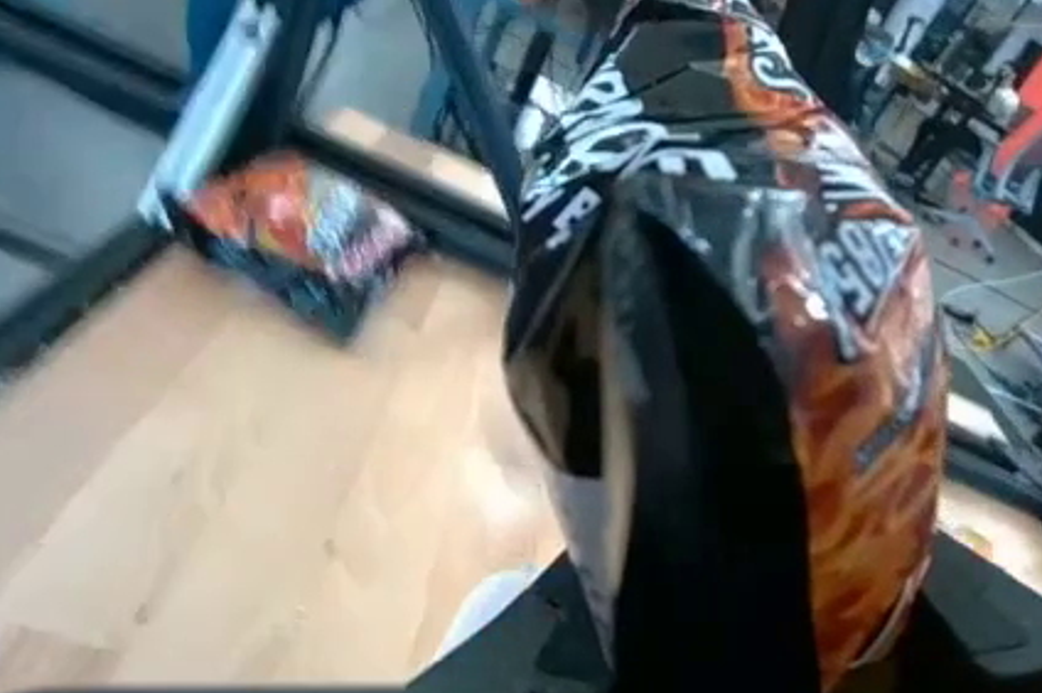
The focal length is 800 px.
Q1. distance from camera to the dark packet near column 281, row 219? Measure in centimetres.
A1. Maybe 45.5 cm.

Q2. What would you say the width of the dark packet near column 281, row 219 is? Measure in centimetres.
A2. My estimate is 11.3 cm.

